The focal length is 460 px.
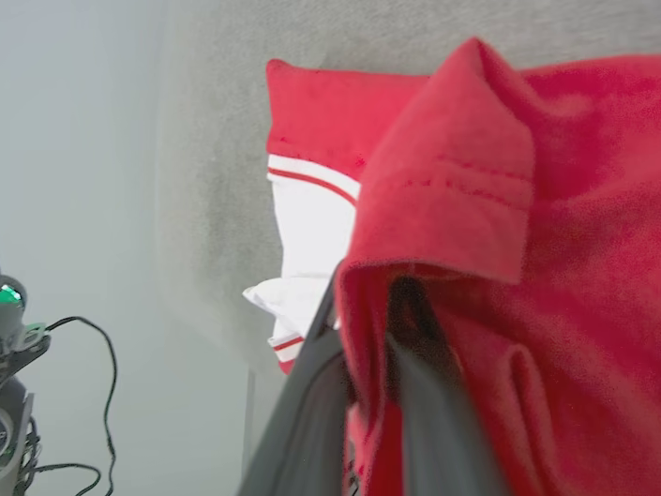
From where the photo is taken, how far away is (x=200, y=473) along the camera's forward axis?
3.461 feet

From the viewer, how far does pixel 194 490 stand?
1.058 meters

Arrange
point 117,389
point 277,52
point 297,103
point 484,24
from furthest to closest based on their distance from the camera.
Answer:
point 117,389, point 277,52, point 297,103, point 484,24

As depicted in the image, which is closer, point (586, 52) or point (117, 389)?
point (586, 52)

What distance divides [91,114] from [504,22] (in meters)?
0.829

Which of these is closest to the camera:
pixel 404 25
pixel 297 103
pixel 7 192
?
pixel 404 25

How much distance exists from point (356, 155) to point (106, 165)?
741mm

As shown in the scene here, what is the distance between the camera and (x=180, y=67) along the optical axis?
52.2 cm

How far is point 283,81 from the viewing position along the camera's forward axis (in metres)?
0.269

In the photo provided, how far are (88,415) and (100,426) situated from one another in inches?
1.39

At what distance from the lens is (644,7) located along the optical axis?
0.134 m

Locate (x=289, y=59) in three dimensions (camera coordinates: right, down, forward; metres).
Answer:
(-0.027, -0.127, 0.311)

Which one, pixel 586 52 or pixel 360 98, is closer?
pixel 586 52

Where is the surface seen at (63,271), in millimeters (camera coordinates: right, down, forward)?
(-467, 40, 844)

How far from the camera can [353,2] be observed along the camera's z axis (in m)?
0.256

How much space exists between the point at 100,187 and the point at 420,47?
30.46 inches

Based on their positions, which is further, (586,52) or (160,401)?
(160,401)

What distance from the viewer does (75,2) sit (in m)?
0.840

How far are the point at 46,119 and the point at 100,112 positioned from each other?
3.41 inches

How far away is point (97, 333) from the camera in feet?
2.863

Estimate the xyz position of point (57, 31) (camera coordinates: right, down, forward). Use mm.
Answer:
(-478, -381, 832)

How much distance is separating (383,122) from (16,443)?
34.0cm

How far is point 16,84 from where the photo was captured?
809 millimetres
